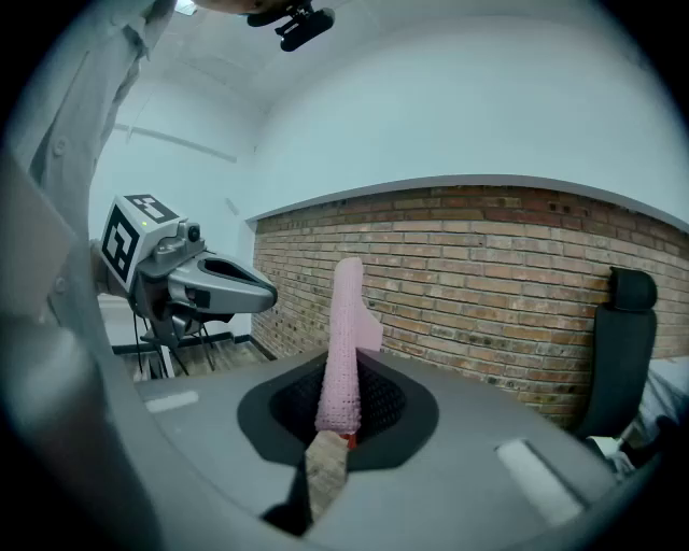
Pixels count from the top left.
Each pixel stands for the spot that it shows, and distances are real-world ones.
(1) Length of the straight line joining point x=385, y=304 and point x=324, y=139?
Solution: 1.114 m
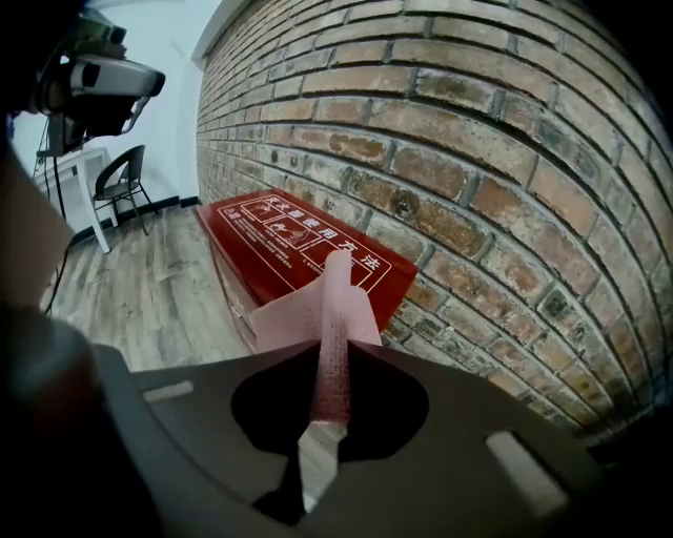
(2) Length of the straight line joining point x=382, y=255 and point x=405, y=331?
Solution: 0.186 m
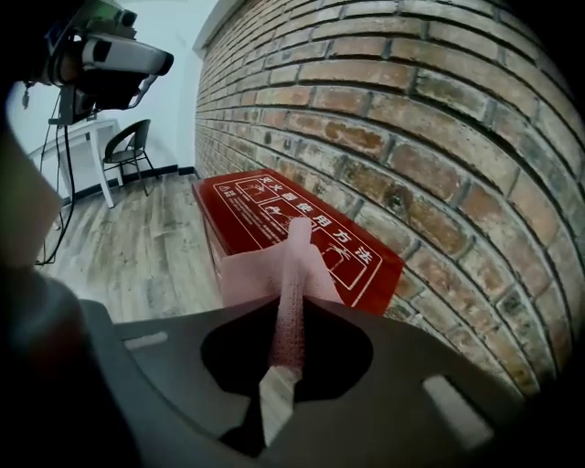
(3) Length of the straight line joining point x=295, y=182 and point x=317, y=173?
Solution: 0.068 m
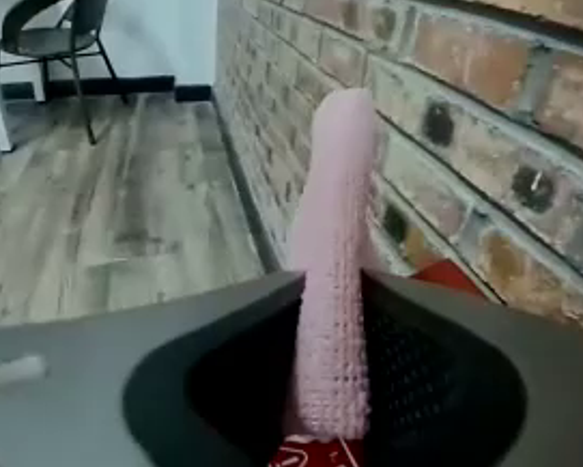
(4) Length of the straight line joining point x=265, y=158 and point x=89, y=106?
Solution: 1.316 m
